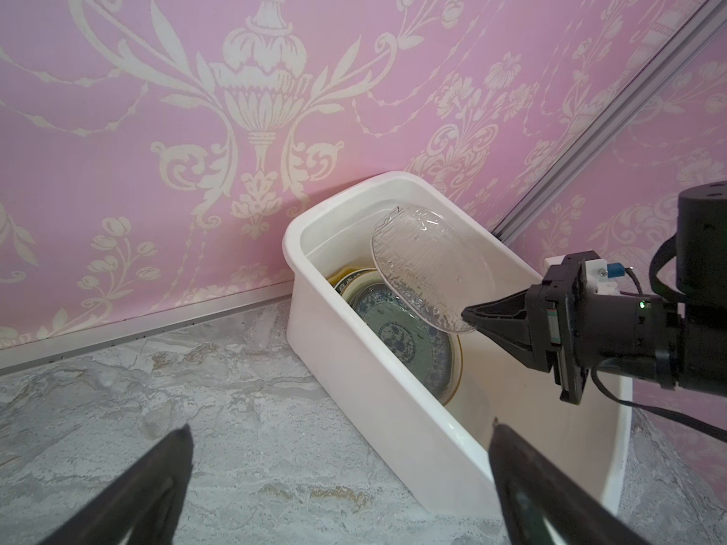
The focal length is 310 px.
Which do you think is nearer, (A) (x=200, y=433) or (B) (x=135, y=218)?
(B) (x=135, y=218)

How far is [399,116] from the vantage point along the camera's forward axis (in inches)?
13.41

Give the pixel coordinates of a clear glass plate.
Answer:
(422, 264)

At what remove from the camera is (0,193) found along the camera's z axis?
20.3 cm

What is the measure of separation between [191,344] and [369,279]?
0.781ft

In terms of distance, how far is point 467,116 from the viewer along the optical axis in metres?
0.396

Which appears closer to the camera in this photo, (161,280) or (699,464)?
(161,280)

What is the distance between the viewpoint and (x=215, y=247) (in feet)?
1.147

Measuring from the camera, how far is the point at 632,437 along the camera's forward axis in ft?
1.732

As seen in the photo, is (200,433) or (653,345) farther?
(200,433)

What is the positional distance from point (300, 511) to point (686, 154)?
72.0 centimetres

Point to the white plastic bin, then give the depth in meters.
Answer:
[356,378], 0.300 meters

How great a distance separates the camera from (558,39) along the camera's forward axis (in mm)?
370

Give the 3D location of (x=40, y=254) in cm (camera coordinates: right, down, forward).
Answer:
(-29.0, -1.5, 25.1)

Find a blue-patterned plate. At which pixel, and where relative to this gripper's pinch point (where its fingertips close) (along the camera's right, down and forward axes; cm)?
(400,334), offset (5.4, 2.7, 31.6)

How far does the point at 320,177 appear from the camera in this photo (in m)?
0.350

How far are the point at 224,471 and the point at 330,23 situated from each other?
396 mm

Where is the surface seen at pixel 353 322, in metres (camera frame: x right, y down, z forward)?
(-0.010, 0.038, 0.248)

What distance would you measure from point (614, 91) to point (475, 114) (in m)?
0.302

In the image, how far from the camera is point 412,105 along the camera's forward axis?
1.103 feet
